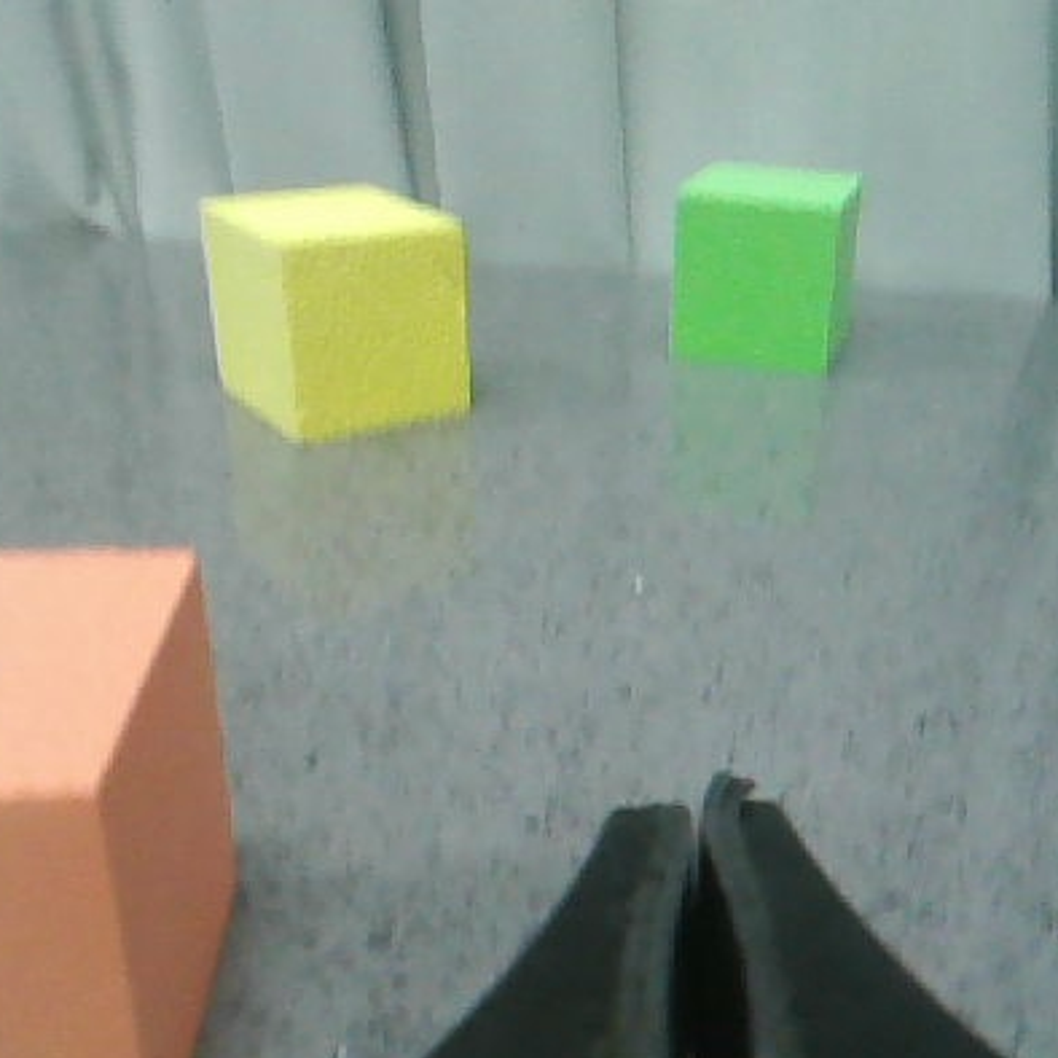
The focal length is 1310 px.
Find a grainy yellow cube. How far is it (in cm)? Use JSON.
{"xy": [339, 310], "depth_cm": 39.8}
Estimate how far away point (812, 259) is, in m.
0.47
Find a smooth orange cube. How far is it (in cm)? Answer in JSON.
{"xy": [1, 860], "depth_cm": 15.1}
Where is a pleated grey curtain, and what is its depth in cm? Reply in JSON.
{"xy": [527, 111], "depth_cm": 59.3}
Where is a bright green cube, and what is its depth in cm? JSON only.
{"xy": [766, 267], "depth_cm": 48.0}
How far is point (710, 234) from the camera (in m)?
0.48
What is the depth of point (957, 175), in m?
0.60
